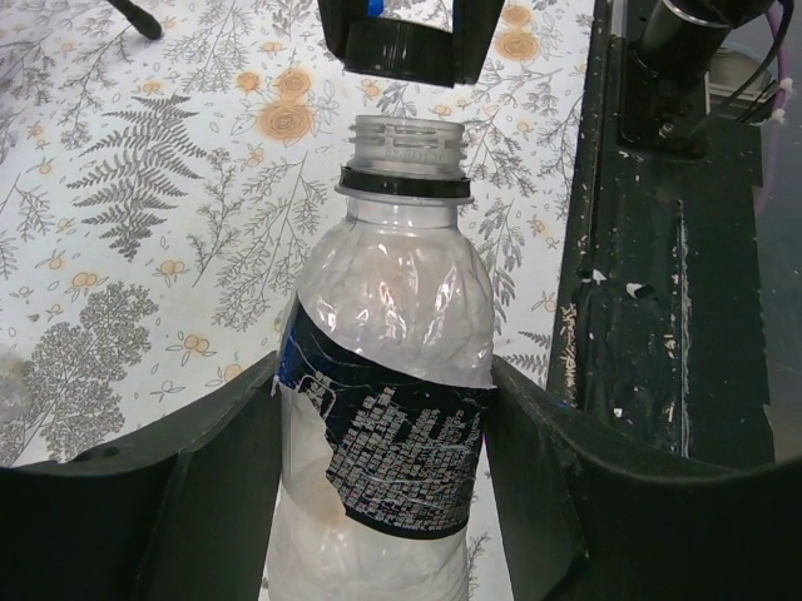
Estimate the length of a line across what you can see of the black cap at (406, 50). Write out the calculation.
Physical span ≈ 2.6 cm
Edge pixels: (347, 41), (451, 58)
Span in pixels = √((451 - 347)² + (58 - 41)²) = 105 px
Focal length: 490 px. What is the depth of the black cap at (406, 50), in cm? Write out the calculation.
Depth = focal length × physical span / span in pixels = 490 × 2.6 / 105 = 12.1 cm
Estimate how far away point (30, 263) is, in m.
0.342
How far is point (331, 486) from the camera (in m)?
0.113
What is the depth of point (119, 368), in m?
0.312
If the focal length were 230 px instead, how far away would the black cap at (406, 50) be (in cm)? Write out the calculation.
Depth = focal length × physical span / span in pixels = 230 × 2.6 / 105 = 5.7 cm
